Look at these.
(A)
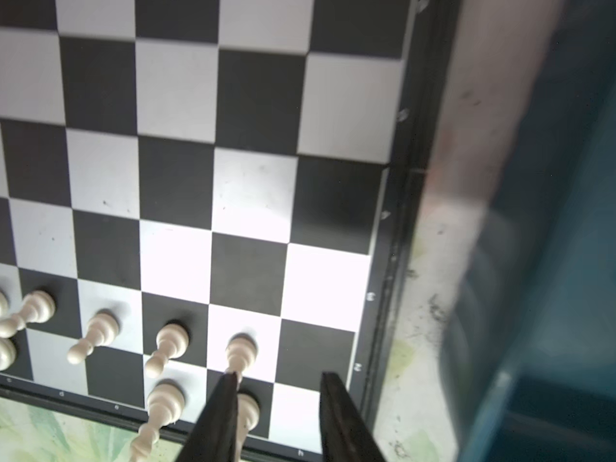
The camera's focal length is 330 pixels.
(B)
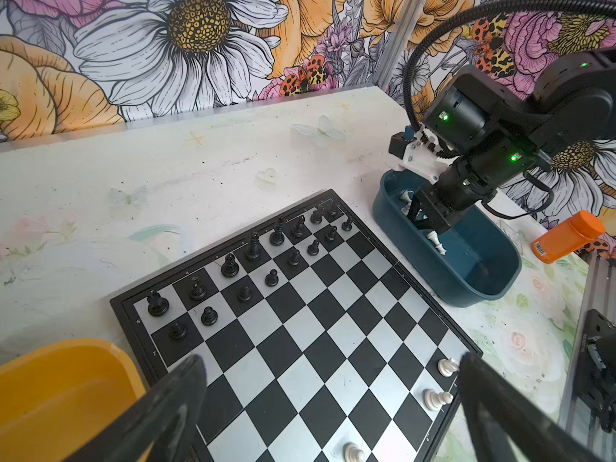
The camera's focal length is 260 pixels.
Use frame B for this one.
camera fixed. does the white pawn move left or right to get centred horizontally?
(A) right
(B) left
B
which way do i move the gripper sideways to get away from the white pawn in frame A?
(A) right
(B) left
A
